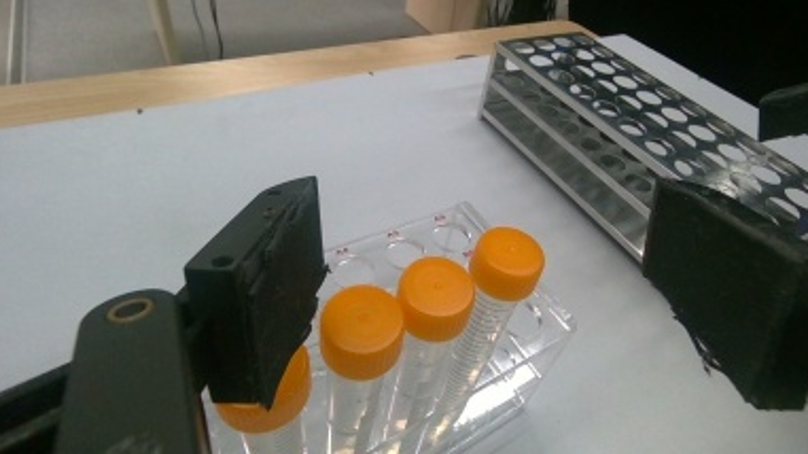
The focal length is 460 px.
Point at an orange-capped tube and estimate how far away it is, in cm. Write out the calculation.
Pixel: (435, 298)
Opposite edges: (435, 257), (435, 342)
Span in the image = 342 - 257 = 85 px
Real span ~ 2.2 cm
Depth = focal length * real span / span in the image = 460 * 2.2 / 85 = 11.9 cm
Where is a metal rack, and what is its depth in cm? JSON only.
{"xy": [643, 105], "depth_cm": 32.3}
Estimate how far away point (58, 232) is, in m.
0.26
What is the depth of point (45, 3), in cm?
193.8
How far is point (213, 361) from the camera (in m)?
0.07
